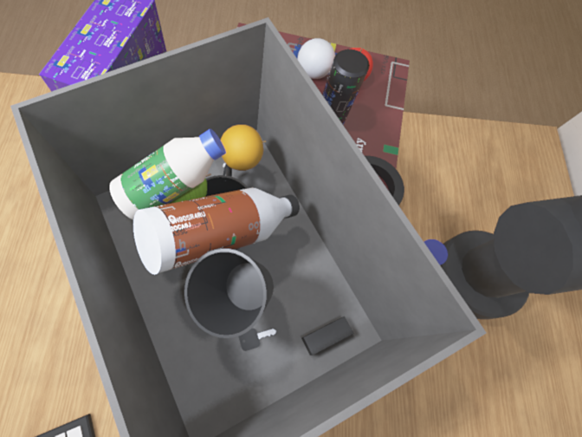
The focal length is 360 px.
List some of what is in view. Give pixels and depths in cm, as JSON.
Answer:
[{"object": "key", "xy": [253, 338], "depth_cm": 49.9}, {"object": "bottle", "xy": [166, 172], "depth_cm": 35.4}, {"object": "ball", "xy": [316, 57], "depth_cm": 62.8}]

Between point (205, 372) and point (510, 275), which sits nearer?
point (510, 275)

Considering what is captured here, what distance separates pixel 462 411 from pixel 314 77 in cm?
56.4

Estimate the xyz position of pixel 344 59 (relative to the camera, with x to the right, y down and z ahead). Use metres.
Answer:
(0.075, -0.230, 0.533)

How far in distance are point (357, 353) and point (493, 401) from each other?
0.628ft

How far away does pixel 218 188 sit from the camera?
528 mm

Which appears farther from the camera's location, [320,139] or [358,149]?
[320,139]

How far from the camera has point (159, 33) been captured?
48.9 cm

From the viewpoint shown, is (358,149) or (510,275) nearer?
(358,149)

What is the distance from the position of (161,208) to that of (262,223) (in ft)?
0.386

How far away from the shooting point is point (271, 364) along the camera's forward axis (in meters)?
0.494

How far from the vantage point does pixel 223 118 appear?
0.544m

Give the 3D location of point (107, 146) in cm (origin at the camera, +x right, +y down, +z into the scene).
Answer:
(-24.6, -9.6, 46.1)

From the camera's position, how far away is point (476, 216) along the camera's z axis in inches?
24.63

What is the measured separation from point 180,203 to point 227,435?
278 millimetres

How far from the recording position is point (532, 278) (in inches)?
16.22

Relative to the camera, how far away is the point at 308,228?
573mm

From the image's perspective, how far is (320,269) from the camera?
552 mm
